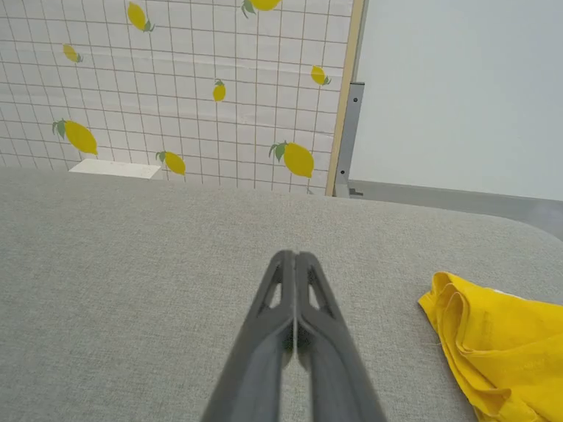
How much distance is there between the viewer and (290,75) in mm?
863

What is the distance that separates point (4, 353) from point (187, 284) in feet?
0.431

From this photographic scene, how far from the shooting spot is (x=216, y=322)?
0.270 meters

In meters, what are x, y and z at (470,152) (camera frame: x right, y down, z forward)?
(0.559, -0.171, 1.079)

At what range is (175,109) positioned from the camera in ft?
3.051

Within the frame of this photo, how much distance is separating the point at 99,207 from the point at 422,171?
38.19 inches

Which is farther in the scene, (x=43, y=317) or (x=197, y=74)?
(x=197, y=74)

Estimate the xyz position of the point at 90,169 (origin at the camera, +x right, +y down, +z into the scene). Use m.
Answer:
(-0.517, -0.111, 0.983)

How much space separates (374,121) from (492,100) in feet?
1.039

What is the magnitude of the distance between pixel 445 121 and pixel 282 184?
19.55 inches

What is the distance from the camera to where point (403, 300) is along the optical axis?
0.308 metres

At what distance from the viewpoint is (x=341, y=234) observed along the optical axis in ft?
1.291

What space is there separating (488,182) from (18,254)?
119.4 centimetres

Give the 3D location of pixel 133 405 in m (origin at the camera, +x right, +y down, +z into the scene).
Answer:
(-0.089, 0.118, 0.213)

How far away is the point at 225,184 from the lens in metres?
1.021

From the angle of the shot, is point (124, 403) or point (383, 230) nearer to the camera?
point (124, 403)

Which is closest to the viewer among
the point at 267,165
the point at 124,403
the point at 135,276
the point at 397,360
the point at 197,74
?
the point at 124,403

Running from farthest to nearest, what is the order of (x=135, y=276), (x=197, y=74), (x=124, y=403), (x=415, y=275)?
(x=197, y=74) → (x=415, y=275) → (x=135, y=276) → (x=124, y=403)

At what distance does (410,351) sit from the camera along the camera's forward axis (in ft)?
0.863

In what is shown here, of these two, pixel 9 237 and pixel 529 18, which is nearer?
pixel 9 237

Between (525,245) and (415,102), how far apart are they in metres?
0.696

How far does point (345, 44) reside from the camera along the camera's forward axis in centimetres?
81.9

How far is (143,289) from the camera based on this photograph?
293 millimetres
